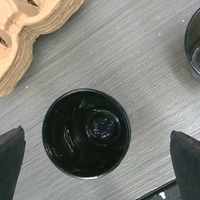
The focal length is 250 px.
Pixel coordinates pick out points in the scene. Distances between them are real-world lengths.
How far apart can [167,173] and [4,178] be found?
0.253 m

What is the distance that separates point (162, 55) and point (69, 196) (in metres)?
0.236

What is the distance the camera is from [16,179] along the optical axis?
0.137 m

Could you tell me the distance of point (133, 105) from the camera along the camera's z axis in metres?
0.337

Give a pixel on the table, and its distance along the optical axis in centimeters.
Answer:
(144, 71), 33.6 centimeters

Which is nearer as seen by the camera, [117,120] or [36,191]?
[117,120]

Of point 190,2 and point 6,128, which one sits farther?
point 6,128

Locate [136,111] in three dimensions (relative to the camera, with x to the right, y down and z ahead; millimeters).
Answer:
(49, 16, 336)

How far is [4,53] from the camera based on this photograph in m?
0.334

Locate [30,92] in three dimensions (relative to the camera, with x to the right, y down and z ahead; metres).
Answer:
(-0.104, -0.011, 0.368)

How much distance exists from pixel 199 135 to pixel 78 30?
0.716 feet

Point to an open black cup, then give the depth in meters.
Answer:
(86, 133), 0.327 meters

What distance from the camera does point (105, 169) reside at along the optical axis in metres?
0.245

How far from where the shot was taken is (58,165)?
9.57 inches

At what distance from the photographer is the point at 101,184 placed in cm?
34.1

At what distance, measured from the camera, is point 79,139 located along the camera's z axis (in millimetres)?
307

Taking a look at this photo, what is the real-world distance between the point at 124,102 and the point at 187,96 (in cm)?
8.4

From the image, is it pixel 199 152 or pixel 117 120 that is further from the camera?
pixel 117 120

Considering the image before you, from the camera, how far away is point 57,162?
24.5cm
